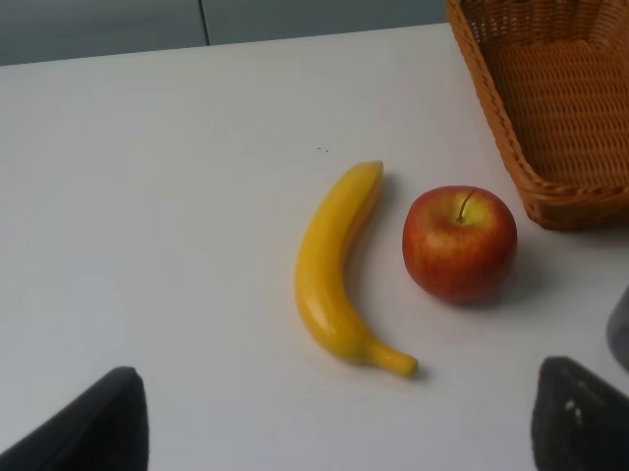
Give three numbers, x, y, z, in centimeters: the position of the banana relative to the camera, with axes x right, y up, z forward. Answer: (1.1, -2.6, 42.4)
Could you estimate how far the apple is from the gripper's fingertips in each direction? Please give signed x, y, z in centimeters, where the axes are x right, y up, z forward. Answer: (8.8, 2.8, 26.6)
